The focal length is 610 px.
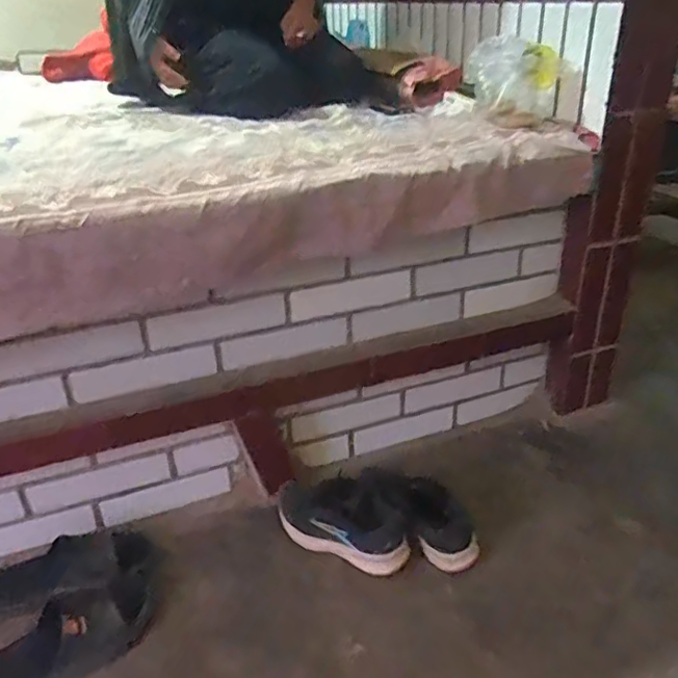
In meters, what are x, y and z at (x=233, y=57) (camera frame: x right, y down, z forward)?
(-0.239, -0.636, 1.390)

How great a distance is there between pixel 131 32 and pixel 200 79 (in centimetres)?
18.4

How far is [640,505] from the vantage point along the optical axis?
118.6 centimetres

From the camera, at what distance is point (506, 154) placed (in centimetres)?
103.9

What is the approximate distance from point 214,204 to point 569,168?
2.049 feet

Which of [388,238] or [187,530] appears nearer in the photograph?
[388,238]

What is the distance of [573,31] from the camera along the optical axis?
3.585ft

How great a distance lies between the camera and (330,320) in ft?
3.60

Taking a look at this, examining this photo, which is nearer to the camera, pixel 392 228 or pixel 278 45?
pixel 392 228

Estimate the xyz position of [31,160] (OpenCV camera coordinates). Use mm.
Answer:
(-520, -302, 1041)

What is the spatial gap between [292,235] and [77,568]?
0.64 m

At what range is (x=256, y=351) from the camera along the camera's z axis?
1078mm

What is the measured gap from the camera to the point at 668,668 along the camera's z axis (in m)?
0.87

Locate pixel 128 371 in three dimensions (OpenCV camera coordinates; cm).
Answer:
(-34.4, 5.4, 100.5)

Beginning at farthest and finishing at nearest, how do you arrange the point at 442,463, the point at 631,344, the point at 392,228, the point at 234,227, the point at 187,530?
the point at 631,344
the point at 442,463
the point at 187,530
the point at 392,228
the point at 234,227

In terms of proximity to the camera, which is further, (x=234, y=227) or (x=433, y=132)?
(x=433, y=132)

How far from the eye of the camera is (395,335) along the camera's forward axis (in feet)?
3.81

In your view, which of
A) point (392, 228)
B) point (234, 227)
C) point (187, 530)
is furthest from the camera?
point (187, 530)

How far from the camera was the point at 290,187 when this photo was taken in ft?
2.98

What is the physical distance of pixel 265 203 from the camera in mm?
898

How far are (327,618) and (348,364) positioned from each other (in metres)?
0.43

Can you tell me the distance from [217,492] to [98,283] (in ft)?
1.63

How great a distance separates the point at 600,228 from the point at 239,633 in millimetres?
960
